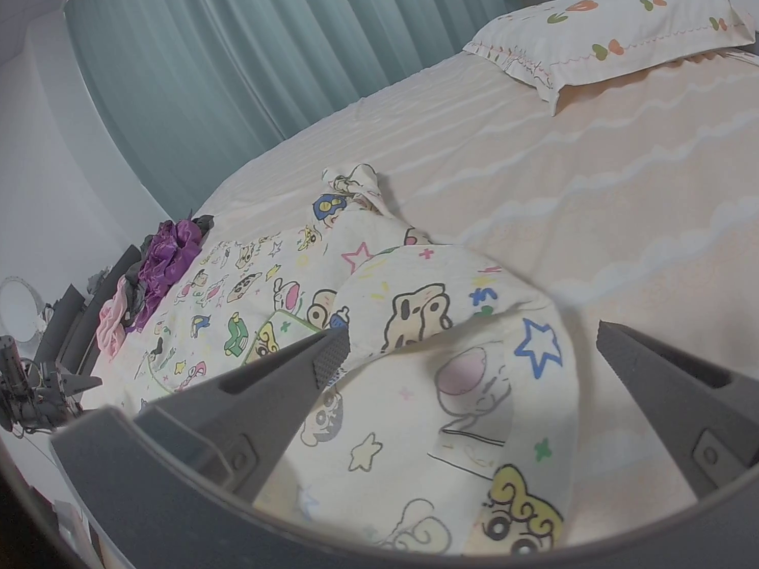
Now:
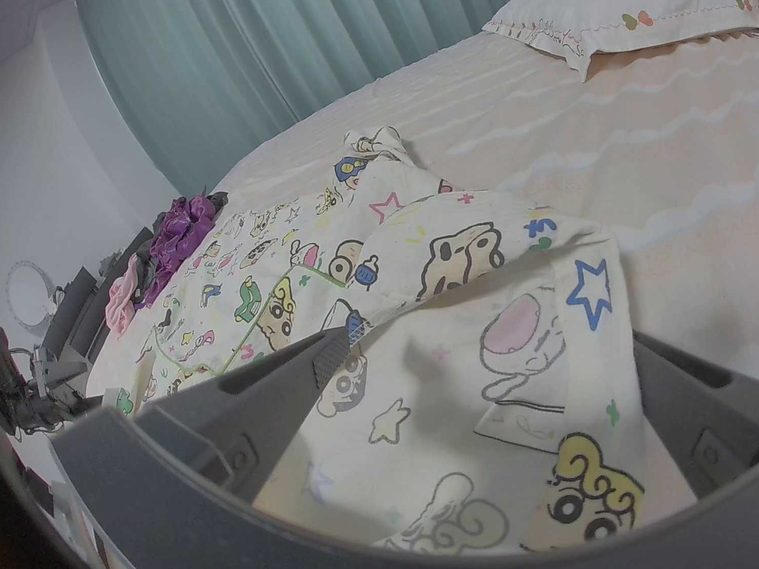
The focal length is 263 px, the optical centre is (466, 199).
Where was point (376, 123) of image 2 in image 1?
[356, 153]
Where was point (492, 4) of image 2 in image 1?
[474, 22]
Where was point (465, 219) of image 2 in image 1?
[423, 277]
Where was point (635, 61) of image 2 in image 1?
[606, 91]
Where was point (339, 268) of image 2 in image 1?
[316, 315]
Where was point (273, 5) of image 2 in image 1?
[258, 23]
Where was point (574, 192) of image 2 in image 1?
[531, 243]
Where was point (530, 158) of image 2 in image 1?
[494, 203]
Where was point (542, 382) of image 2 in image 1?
[489, 420]
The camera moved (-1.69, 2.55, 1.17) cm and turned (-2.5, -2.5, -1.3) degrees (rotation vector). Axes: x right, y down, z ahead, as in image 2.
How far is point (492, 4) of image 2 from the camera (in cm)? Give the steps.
Match in image 1: (474, 22)
Lens distortion: too large to triangulate
Depth ≈ 119.9 cm
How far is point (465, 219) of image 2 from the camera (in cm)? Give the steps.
Match in image 1: (423, 277)
Lens distortion: small
Without the rotation = (423, 277) rotated by (2.5, 2.5, 1.3) degrees = (434, 263)
Shift in y = 263 - 219 = 44 px
Pixels from centre = 263 - 199 = 64 px
Depth = (focal length · move down - pixels from centre · move ahead) / shift = (263 · 2.55 - 64 · 1.17) / 44 = (670.65 - 74.88) / 44 = 595.77 / 44 = 13.5 cm
